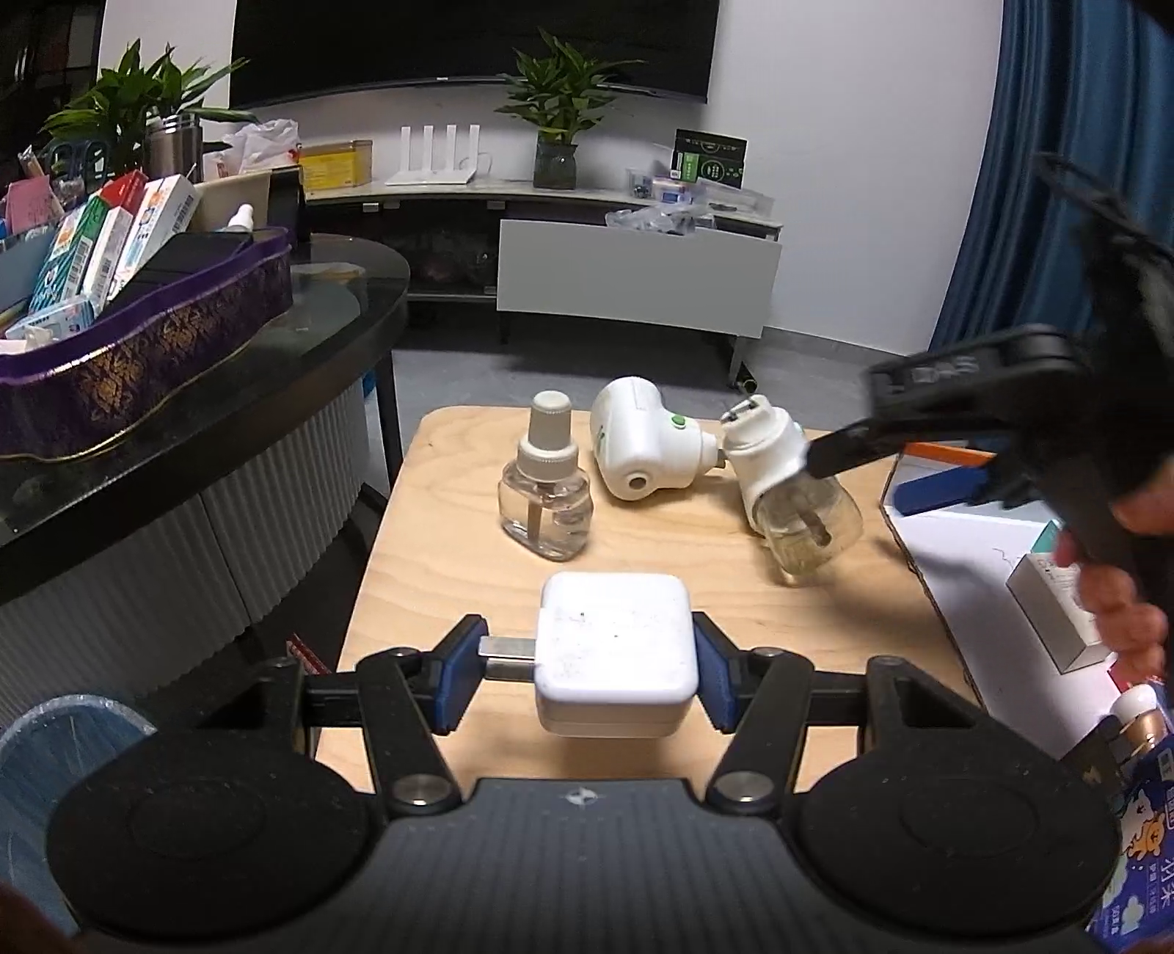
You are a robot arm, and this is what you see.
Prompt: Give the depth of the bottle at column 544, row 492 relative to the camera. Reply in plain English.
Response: The bottle at column 544, row 492 sits 24.5 centimetres from the camera.

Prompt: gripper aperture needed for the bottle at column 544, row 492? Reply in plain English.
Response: The real-world width of the bottle at column 544, row 492 is close to 3.9 centimetres.

